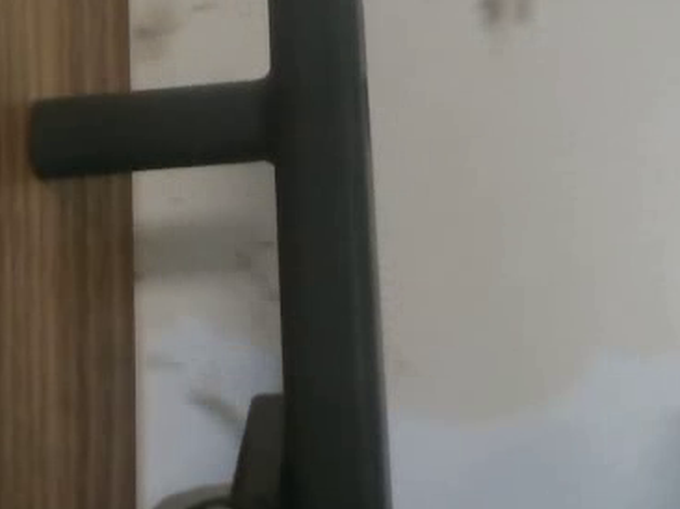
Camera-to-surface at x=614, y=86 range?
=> 24.3 cm
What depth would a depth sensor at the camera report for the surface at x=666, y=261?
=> 23.5 cm
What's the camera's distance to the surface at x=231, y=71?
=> 25.6 cm
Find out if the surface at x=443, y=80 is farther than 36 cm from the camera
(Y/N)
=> N
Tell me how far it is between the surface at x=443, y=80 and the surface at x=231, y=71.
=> 4.8 cm
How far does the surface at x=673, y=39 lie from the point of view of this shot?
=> 24.2 cm
